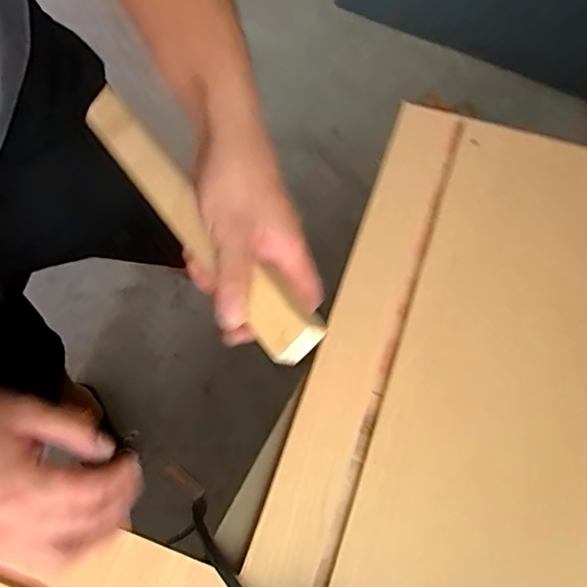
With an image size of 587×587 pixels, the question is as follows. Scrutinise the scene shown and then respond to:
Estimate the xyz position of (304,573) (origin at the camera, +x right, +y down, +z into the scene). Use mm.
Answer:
(7, 195, 368)

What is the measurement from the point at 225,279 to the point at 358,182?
1108 mm

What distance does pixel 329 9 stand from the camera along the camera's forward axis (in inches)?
60.73

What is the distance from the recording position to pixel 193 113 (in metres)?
0.357

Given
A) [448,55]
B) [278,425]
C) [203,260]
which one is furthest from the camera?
[448,55]

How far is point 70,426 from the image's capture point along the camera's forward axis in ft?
1.104

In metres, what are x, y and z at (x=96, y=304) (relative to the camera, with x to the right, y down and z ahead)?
(-0.469, 0.025, 1.257)

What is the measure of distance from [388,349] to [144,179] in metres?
0.229

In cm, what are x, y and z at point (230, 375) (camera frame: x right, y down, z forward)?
(-16.1, 20.8, 134.1)

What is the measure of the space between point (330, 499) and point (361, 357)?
0.355ft

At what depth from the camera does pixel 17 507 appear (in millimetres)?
298

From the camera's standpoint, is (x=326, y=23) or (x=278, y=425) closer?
(x=278, y=425)

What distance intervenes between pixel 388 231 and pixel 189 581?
307 mm

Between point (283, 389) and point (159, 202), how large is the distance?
3.352 ft

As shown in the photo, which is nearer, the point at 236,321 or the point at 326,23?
the point at 236,321

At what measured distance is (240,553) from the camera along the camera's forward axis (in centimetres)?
37.8

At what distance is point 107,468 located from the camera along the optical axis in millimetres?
343

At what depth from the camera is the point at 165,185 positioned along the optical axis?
1.221 feet

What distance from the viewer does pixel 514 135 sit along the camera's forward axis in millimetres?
482

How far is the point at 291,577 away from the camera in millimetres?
366

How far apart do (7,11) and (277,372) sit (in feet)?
3.285

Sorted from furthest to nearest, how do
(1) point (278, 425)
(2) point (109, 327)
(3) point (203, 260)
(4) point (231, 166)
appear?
(2) point (109, 327), (1) point (278, 425), (3) point (203, 260), (4) point (231, 166)
